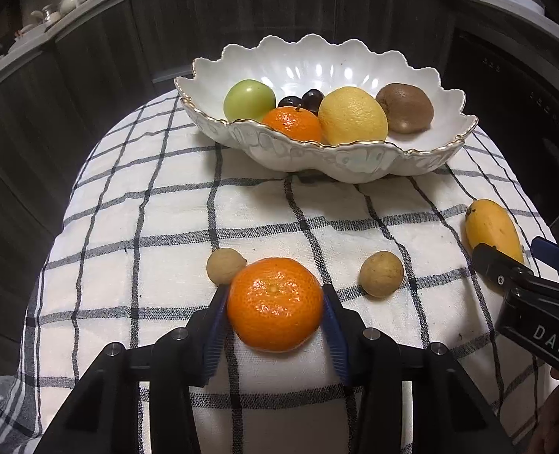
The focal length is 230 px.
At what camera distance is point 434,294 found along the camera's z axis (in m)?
0.123

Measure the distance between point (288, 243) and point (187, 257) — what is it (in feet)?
0.218

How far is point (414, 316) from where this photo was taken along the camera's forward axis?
0.381 feet

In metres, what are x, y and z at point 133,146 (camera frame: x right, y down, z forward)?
(-0.171, -0.095, 0.225)

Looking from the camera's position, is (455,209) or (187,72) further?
(187,72)

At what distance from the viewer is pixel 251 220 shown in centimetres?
15.9

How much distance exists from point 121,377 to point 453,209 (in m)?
0.238

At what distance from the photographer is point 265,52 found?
0.253 meters

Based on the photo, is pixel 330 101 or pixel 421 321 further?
pixel 330 101

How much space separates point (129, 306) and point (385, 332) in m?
0.158

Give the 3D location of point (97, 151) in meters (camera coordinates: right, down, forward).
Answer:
(-0.246, -0.104, 0.233)

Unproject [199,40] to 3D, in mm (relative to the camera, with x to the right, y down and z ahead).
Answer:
(-235, -561, 502)

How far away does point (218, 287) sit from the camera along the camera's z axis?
0.372 feet

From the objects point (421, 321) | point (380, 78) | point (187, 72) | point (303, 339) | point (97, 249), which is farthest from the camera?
point (187, 72)

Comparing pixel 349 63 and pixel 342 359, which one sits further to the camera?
pixel 349 63

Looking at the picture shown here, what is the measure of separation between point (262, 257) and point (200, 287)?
42mm

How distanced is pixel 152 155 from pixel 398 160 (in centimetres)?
22.3

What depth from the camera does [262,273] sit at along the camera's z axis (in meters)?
0.101

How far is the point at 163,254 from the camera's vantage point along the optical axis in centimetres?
14.4

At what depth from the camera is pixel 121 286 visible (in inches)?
5.10

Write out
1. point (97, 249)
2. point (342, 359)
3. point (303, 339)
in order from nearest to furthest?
1. point (342, 359)
2. point (303, 339)
3. point (97, 249)

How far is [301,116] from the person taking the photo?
0.156m

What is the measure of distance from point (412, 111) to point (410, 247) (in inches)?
5.14
